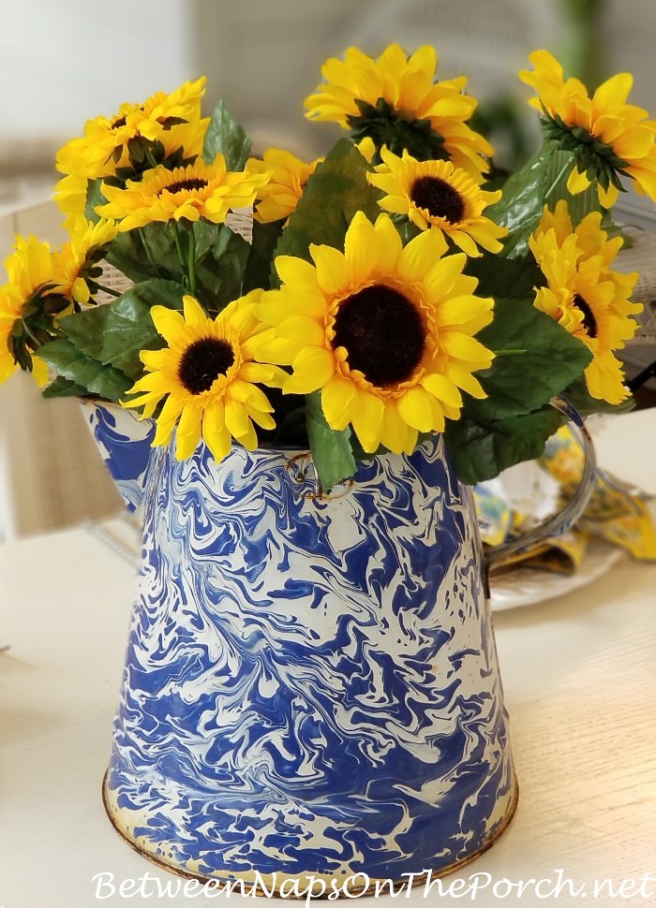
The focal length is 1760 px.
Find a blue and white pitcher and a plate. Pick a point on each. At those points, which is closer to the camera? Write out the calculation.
Blue and white pitcher: at (305, 666), depth ~ 99.0 cm
Plate: at (550, 581), depth ~ 140.9 cm
Comparison: 99.0 < 140.9
Answer: blue and white pitcher
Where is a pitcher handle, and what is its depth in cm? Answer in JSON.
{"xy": [572, 504], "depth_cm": 112.1}
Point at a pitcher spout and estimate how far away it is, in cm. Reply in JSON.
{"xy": [123, 447], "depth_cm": 109.1}
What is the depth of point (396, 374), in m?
0.90
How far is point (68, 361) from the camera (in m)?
0.99
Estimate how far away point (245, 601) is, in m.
0.99
